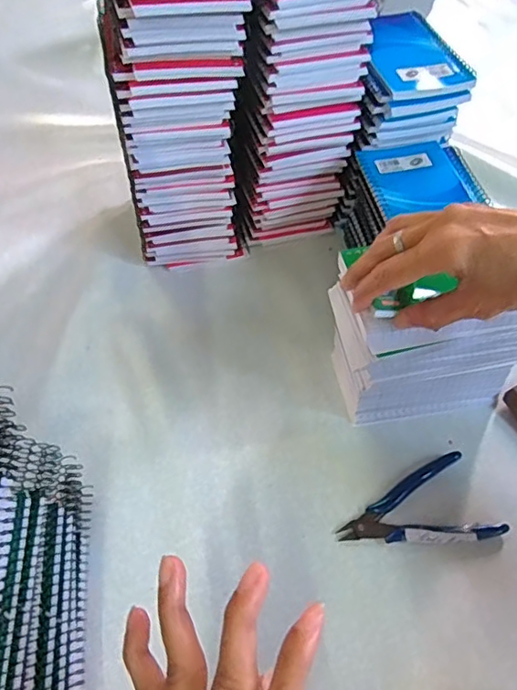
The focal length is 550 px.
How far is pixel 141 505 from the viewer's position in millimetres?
429

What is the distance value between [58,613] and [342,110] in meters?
0.442

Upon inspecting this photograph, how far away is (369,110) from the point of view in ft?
1.609

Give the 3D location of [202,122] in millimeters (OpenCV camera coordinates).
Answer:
(-46, -185, 467)

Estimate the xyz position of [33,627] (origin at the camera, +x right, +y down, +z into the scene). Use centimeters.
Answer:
(-12.8, 16.1, 32.0)

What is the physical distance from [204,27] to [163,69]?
0.041 m

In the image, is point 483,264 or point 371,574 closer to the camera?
point 483,264

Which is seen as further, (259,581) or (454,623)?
(454,623)

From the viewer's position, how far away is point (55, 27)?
853 millimetres

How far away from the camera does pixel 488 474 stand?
1.444ft

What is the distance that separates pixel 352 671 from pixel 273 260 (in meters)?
0.382

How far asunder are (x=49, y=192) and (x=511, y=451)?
0.562m

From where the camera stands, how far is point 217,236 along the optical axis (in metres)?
0.564

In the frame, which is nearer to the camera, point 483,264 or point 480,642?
point 483,264

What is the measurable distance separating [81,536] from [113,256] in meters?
0.297

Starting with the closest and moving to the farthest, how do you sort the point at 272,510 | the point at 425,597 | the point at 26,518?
the point at 26,518, the point at 425,597, the point at 272,510

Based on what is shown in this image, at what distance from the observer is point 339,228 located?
1.983ft

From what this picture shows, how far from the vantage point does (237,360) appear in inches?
20.17

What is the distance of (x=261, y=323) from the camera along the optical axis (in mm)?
537

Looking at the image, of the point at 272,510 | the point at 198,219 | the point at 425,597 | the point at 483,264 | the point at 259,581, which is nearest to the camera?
the point at 259,581

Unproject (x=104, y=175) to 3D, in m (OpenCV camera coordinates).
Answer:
(-0.180, -0.199, 0.663)

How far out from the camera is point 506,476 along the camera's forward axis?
440 mm

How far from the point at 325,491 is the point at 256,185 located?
29.6 centimetres
